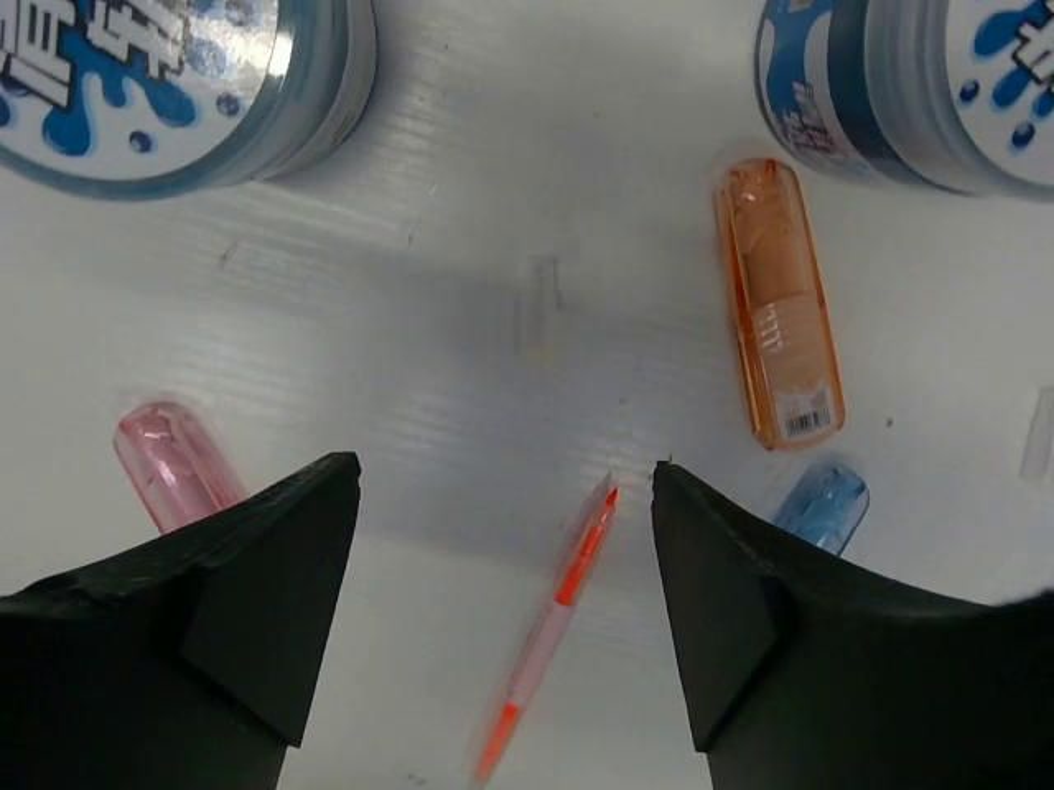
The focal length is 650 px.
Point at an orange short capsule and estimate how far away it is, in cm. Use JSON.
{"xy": [779, 321], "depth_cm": 17.7}
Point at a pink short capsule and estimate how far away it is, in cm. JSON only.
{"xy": [173, 469], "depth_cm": 18.7}
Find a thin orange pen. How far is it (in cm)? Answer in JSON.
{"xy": [552, 634], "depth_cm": 22.9}
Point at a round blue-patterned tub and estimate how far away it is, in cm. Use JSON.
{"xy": [165, 74], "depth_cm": 9.6}
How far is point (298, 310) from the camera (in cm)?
18.1
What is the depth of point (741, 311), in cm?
17.9
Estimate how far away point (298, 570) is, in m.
0.12
